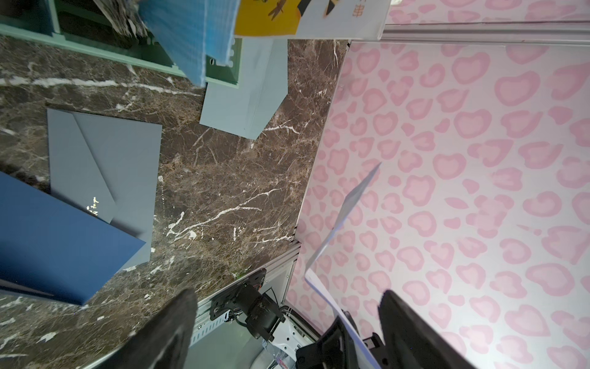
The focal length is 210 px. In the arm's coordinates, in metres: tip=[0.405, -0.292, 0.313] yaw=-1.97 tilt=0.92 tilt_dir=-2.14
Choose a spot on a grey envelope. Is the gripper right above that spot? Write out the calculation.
Grey envelope: pixel (103, 150)
Where the gripper would land: (89, 138)
Offset right in the picture ≈ 0.006 m
Offset up in the picture ≈ -0.017 m
Picture right, in the arm's axes = (cos(yaw), sin(yaw)) = (cos(-1.97), sin(-1.97)) = (-0.389, -0.921)
Picture up, in the arm's axes = (-sin(yaw), cos(yaw)) = (0.921, -0.389)
Move = offset right * picture right + offset up * picture up = 0.006 * (-0.389, -0.921) + (-0.017) * (0.921, -0.389) = (-0.018, 0.001) m
New position = tip + move = (0.405, -0.292) + (-0.018, 0.001) = (0.387, -0.291) m
Distance to move = sqrt((-0.018)^2 + 0.001^2) = 0.018 m
Lined up (within 0.02 m)? 0.018 < 0.02, so yes
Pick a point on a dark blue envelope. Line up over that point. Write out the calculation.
Dark blue envelope: pixel (64, 251)
Where the gripper would land: (89, 138)
Offset right in the picture ≈ -0.077 m
Offset up in the picture ≈ -0.115 m
Picture right, in the arm's axes = (cos(yaw), sin(yaw)) = (cos(-1.97), sin(-1.97)) = (-0.389, -0.921)
Picture up, in the arm's axes = (-sin(yaw), cos(yaw)) = (0.921, -0.389)
Move = offset right * picture right + offset up * picture up = -0.077 * (-0.389, -0.921) + (-0.115) * (0.921, -0.389) = (-0.076, 0.116) m
New position = tip + move = (0.405, -0.292) + (-0.076, 0.116) = (0.329, -0.176) m
Distance to move = sqrt((-0.076)^2 + 0.116^2) = 0.139 m
Already lined up (within 0.02 m)? 0.139 >= 0.02, so no
